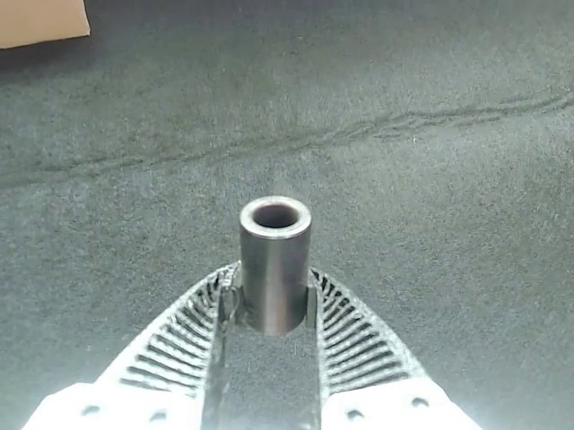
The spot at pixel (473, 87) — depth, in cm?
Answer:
About 30.7 centimeters.
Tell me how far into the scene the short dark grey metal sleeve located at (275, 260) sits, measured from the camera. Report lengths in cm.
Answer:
About 10.2 centimeters.
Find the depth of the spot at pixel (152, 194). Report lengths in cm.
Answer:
About 23.6 centimeters.
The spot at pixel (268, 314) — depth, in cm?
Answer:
About 11.3 centimeters.
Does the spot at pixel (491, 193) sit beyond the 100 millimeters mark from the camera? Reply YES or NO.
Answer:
YES.
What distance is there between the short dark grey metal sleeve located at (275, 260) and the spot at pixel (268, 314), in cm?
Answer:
About 1.9 centimeters.
